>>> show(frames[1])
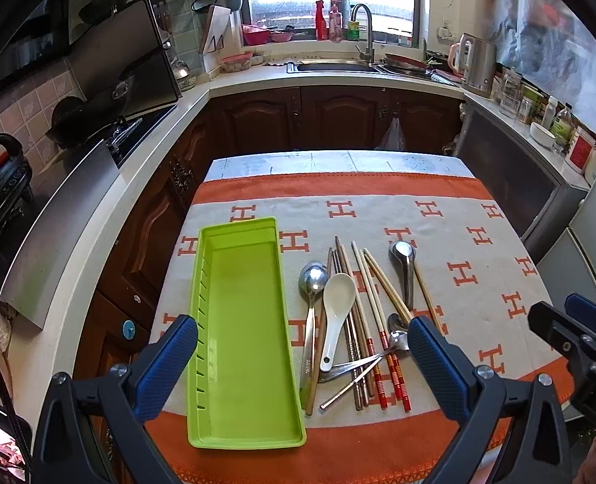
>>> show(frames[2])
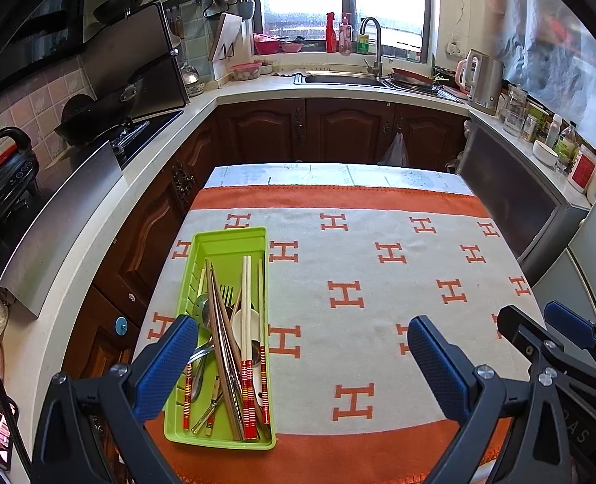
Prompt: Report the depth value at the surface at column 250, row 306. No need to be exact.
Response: About 30 cm.

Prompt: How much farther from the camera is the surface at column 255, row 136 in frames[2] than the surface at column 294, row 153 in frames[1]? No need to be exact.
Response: 38 cm.

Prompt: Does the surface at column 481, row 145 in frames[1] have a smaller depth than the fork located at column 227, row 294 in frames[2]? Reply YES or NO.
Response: NO.

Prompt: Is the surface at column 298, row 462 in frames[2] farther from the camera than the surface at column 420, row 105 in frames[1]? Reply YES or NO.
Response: NO.

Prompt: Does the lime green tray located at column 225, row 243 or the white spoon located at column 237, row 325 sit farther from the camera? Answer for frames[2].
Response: The lime green tray.

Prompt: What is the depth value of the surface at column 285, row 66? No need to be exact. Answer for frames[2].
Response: About 116 cm.

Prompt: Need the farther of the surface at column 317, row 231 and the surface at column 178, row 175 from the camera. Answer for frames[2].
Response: The surface at column 178, row 175.

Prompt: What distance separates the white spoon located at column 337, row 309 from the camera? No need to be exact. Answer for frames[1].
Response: About 30 cm.

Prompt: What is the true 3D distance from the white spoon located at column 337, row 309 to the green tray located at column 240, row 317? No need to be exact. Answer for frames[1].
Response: About 13 cm.

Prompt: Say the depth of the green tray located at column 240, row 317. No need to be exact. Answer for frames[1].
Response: About 31 cm.

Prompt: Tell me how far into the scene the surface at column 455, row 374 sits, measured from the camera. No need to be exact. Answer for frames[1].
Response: About 6 cm.

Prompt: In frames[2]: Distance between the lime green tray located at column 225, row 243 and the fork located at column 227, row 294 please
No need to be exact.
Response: About 10 cm.

